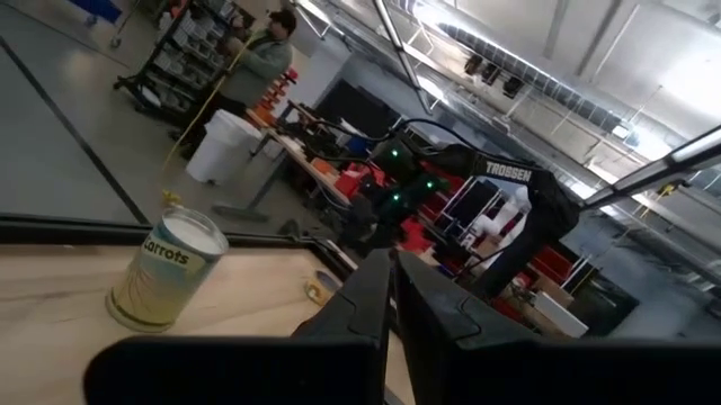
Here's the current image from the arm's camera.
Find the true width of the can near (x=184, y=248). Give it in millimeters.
62 millimeters
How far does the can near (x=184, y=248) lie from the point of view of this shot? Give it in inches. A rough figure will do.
13 inches
